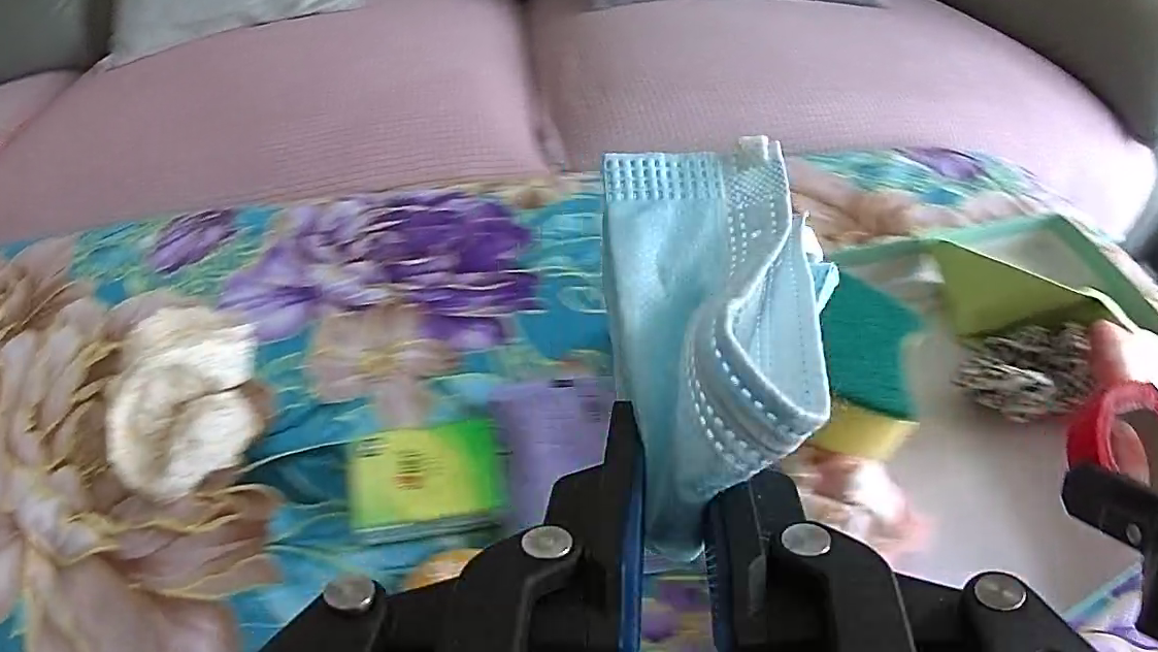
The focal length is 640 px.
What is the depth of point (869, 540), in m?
0.225
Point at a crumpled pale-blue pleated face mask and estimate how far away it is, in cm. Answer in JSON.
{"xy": [707, 313], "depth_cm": 10.2}
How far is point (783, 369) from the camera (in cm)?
9.7
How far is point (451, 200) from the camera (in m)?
0.419
